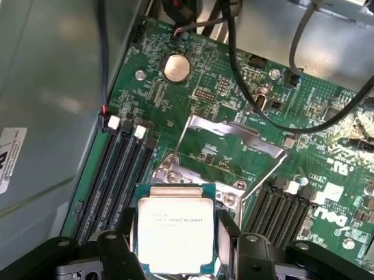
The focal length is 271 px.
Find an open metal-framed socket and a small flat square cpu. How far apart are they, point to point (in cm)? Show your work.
Open metal-framed socket: at (199, 175), depth ~ 19.6 cm
Small flat square cpu: at (175, 227), depth ~ 13.6 cm
Offset in the image plane ~ 2.9 cm
Depth offset = 19.6 - 13.6 = 6.0 cm
Total distance = sqrt(offset in the image plane**2 + depth offset**2) = sqrt(2.9**2 + 6.0**2) = 6.7 cm
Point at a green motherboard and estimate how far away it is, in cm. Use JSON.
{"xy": [210, 79], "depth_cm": 20.5}
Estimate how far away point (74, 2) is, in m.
0.109
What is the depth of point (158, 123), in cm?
21.0
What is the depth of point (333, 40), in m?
0.211
